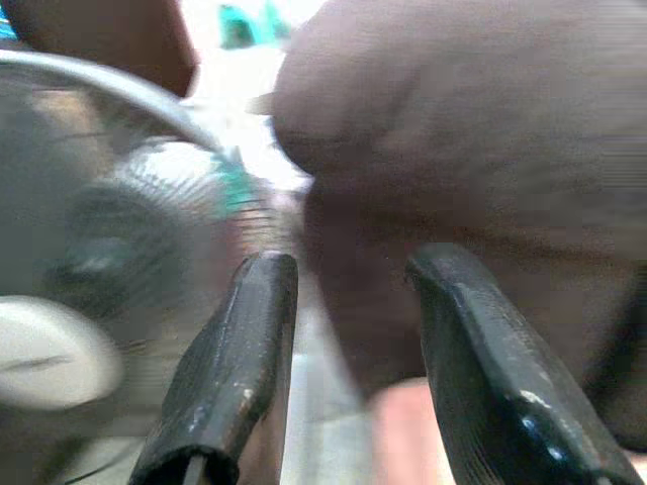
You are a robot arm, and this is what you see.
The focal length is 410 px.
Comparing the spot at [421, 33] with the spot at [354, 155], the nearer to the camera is the spot at [421, 33].
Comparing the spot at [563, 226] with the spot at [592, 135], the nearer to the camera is the spot at [592, 135].
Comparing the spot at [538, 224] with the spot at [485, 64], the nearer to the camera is the spot at [485, 64].
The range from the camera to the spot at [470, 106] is 164 mm.
